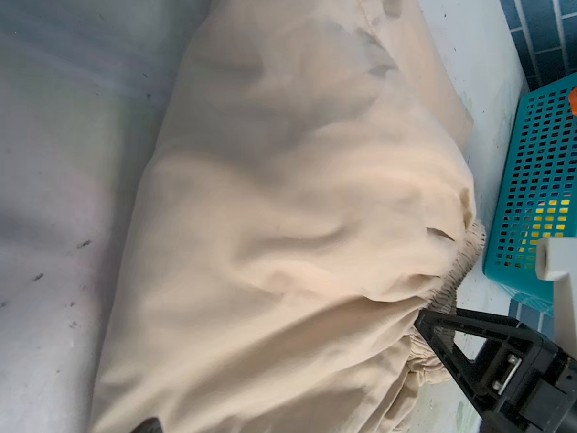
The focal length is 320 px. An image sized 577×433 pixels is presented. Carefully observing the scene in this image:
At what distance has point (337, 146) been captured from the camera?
0.148 m

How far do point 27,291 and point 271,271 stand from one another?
0.088 m

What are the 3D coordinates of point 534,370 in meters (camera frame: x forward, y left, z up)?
(0.175, -0.150, -0.088)

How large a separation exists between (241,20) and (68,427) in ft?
0.552

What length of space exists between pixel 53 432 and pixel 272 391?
0.090 metres

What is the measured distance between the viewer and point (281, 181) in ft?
0.464

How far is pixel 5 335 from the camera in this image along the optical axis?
119 millimetres

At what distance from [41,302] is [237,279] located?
6.9cm

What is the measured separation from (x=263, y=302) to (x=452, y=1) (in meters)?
0.341

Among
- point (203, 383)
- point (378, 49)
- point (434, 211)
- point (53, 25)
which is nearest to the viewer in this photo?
point (53, 25)

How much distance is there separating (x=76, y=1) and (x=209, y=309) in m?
0.116

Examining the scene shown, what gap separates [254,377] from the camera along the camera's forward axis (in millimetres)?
156

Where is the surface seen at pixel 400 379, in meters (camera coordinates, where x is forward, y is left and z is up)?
(0.232, -0.087, -0.118)

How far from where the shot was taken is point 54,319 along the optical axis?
127 mm

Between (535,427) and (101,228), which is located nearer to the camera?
(101,228)

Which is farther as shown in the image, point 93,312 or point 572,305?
point 572,305

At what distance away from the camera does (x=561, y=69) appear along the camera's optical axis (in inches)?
20.13

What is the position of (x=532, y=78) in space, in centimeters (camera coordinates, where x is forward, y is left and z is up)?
(54.9, -43.7, 22.9)

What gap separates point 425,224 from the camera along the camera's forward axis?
7.75 inches

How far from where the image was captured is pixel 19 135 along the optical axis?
119 mm

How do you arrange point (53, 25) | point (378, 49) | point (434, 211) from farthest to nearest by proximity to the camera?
point (434, 211) → point (378, 49) → point (53, 25)

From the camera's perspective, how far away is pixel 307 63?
148mm
